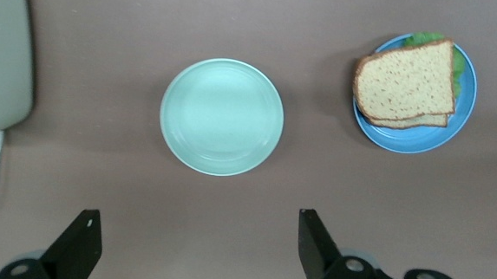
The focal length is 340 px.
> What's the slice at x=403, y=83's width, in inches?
4.3 in
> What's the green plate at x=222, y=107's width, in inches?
7.9 in
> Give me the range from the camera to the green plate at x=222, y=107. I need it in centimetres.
56.3 cm
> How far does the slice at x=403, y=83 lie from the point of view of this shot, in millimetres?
508 mm
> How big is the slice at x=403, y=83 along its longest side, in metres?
0.155 m
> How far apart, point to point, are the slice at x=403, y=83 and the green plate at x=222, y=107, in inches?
11.2 in
